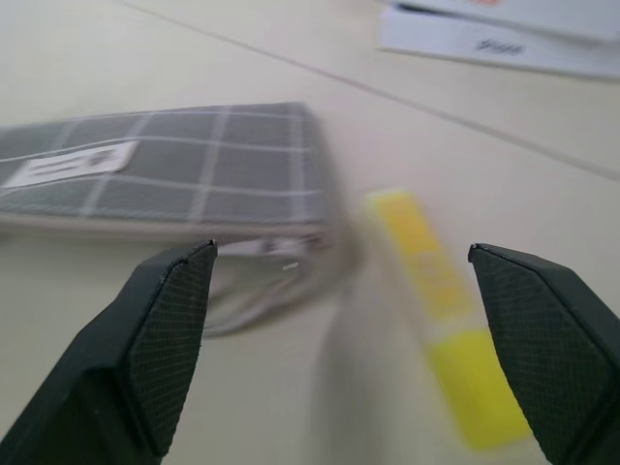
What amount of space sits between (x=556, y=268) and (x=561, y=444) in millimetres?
31

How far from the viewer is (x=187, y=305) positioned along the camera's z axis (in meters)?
0.080

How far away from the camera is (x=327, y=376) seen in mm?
128

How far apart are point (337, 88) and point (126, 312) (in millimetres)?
235

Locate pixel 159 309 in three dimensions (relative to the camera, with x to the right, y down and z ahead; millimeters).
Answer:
(-25, 13, 66)

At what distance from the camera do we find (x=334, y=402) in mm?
122

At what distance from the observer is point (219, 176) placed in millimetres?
163

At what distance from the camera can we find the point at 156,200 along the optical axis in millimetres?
149

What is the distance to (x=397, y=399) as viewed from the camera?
0.403 feet

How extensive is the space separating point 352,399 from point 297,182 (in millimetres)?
87

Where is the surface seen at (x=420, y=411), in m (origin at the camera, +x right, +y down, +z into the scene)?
(0.037, 0.057, 0.120)

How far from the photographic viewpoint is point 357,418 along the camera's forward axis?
0.119m

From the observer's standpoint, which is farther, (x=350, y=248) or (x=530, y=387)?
(x=350, y=248)

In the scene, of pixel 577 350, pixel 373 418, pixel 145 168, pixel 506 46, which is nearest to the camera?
pixel 577 350

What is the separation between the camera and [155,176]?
160 mm

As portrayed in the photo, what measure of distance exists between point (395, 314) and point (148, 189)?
0.108 metres

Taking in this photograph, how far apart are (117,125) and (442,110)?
18.9 centimetres

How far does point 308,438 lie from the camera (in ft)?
0.380

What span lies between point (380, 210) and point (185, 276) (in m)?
0.110

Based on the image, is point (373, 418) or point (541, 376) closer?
point (541, 376)

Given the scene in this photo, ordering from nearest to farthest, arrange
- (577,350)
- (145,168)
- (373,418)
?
(577,350), (373,418), (145,168)

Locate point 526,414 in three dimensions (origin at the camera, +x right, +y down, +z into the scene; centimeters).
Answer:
(4.4, 3.6, 7.5)

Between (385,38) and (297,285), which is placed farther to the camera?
(385,38)
